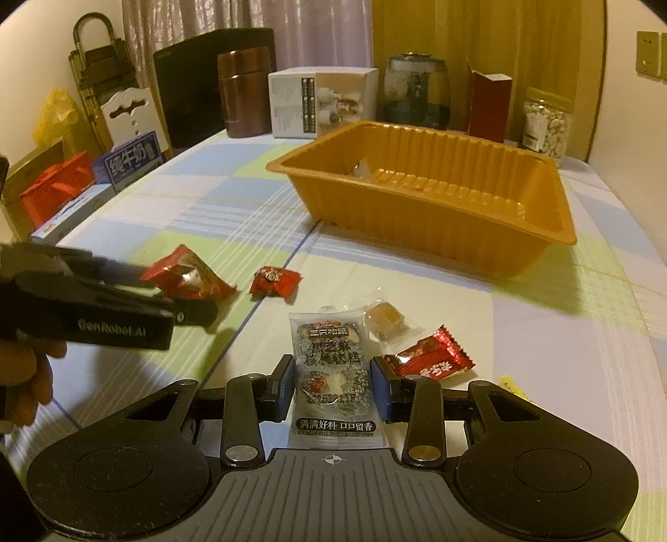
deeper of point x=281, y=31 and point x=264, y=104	point x=281, y=31
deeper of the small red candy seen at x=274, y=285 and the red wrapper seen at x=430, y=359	the small red candy
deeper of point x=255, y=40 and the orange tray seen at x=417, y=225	point x=255, y=40
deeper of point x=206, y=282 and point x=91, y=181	point x=91, y=181
